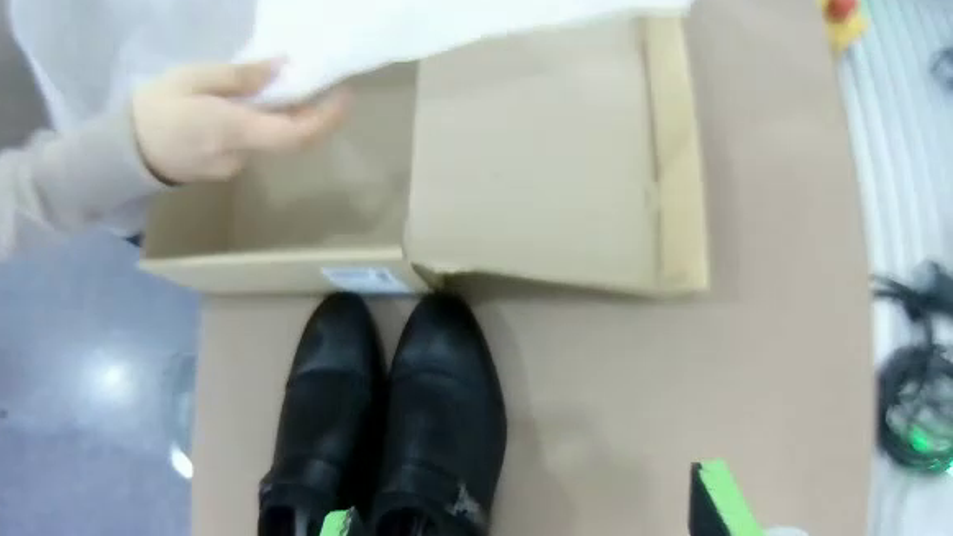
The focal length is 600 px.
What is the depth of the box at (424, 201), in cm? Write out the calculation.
Physical size ~ 16.4 cm
Edge pixels: (424, 61), (424, 289)
Size in the image = 289 - 61 = 228 px
Depth = focal length * physical size / size in the image = 600 * 16.4 / 228 = 43.2 cm
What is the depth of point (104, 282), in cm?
166.5
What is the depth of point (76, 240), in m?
1.714
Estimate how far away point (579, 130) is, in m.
0.422
